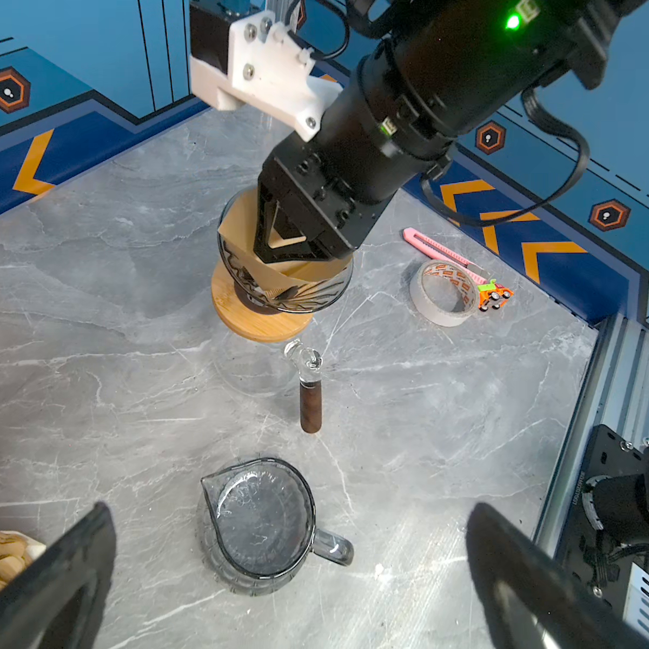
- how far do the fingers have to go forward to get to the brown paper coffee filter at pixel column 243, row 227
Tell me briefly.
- Looks like 7.8 inches.
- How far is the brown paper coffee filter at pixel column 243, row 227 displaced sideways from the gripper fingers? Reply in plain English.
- Roughly 1.3 inches left for the brown paper coffee filter at pixel column 243, row 227.
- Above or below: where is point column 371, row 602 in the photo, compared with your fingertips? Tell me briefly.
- Point column 371, row 602 appears below the fingertips in the photo.
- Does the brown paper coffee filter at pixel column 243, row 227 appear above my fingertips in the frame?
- Yes.
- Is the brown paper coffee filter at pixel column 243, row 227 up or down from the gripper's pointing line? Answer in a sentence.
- For pointing at the brown paper coffee filter at pixel column 243, row 227, the required vertical shift in the gripper's own frame is up.
